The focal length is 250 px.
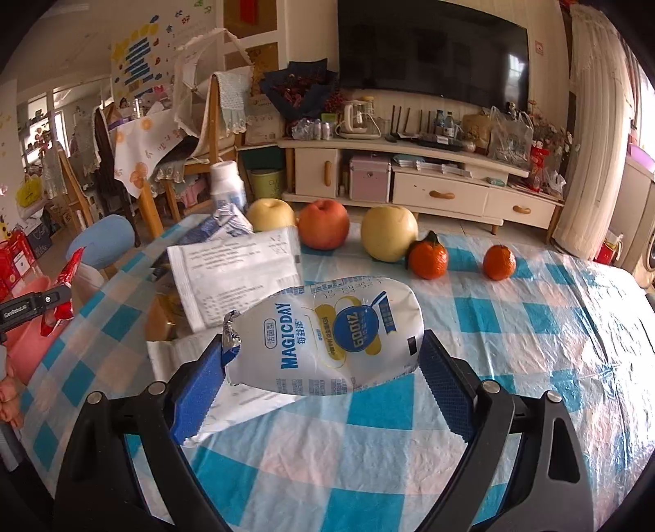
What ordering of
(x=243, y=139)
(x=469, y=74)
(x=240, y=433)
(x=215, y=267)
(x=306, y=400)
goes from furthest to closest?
(x=243, y=139) → (x=469, y=74) → (x=215, y=267) → (x=306, y=400) → (x=240, y=433)

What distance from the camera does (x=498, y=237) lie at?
1240mm

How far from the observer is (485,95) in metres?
1.021

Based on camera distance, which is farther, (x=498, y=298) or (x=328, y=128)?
(x=328, y=128)

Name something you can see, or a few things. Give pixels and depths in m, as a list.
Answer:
- pouch (328, 339): 0.105 m
- table (512, 327): 0.238 m

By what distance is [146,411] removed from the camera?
2.07 inches

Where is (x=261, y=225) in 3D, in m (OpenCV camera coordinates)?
(-0.086, -0.058, 0.339)

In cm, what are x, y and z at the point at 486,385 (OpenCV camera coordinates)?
(5.5, 4.0, 6.4)

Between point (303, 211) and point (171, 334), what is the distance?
244 mm

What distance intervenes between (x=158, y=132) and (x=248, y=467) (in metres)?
1.517

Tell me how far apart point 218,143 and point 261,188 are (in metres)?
0.424

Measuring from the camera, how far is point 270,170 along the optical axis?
1.466 m

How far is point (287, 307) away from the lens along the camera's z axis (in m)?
0.110

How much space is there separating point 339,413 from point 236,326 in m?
0.135

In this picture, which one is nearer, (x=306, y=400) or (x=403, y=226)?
(x=306, y=400)

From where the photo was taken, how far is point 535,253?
0.353 metres

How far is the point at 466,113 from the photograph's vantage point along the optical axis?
117.0cm

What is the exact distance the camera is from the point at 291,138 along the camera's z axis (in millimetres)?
1280
